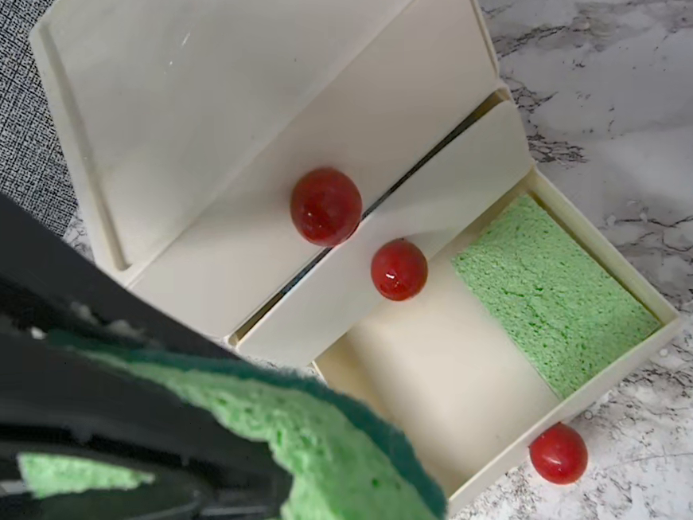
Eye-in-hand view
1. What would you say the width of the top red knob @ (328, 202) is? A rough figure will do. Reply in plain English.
Approximately 3 centimeters.
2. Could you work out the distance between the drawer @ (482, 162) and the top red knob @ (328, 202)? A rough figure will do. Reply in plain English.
Close to 10 centimeters.
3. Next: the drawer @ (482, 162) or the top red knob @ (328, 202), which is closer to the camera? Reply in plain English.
The top red knob is closest.
